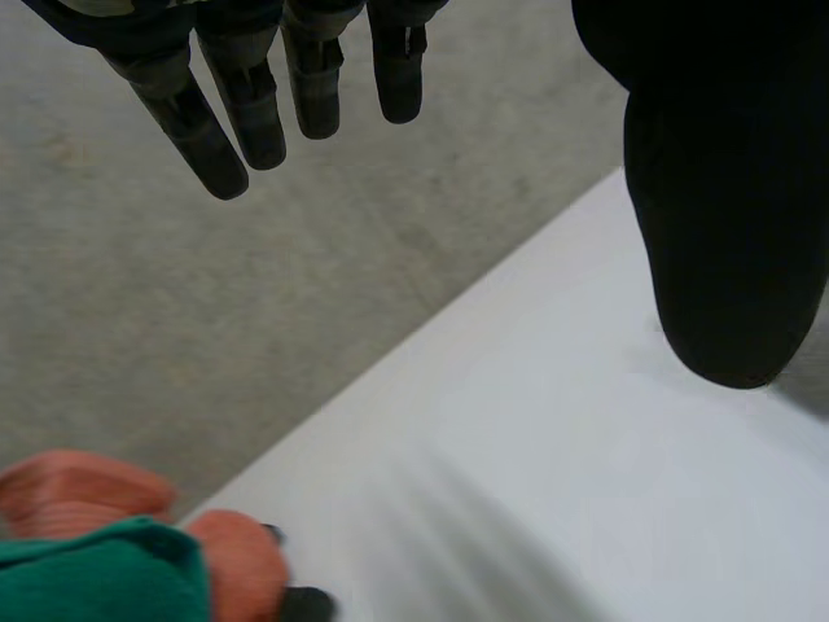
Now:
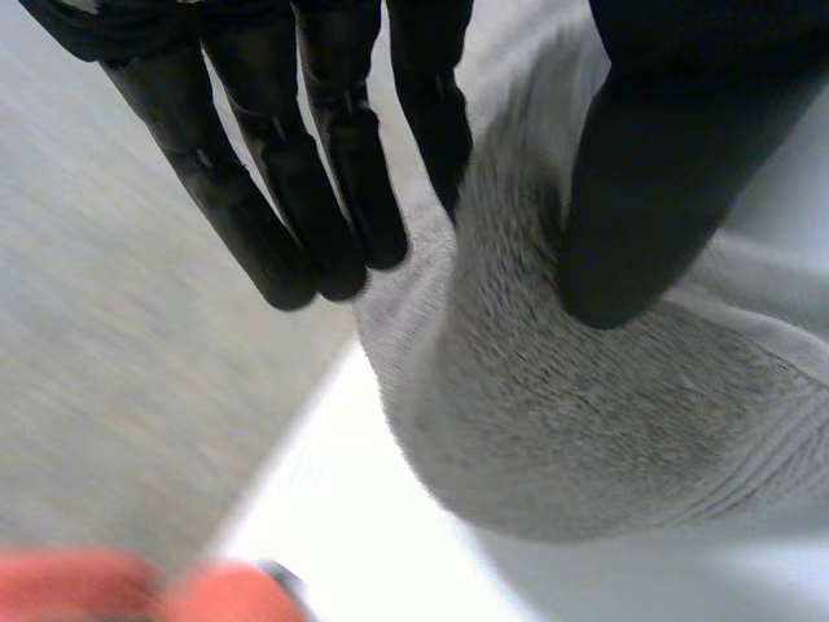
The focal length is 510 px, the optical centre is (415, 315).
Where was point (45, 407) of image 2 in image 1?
[119, 341]
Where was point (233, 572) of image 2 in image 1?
[240, 521]
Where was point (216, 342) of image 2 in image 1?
[267, 327]
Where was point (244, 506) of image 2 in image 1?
[248, 469]
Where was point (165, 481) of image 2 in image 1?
[191, 428]
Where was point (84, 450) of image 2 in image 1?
[137, 384]
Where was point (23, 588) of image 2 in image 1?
[91, 484]
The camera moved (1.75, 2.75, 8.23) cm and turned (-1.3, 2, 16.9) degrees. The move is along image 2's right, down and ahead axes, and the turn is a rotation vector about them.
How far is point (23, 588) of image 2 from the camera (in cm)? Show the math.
Match in image 1: (91, 484)
Lens distortion: small
Without the rotation = (91, 484) rotated by (1.3, -2, -16.9) degrees = (132, 565)
Parallax in x = 132 - 23 = 109 px
Pixels from centre = 132 - 415 = -283 px
Depth = (focal length * move right - pixels from centre * move ahead) / parallax = (510 * 1.75 - (-283) * 8.23) / 109 = (892.5 - (-2329.09)) / 109 = 3221.59 / 109 = 29.6 cm
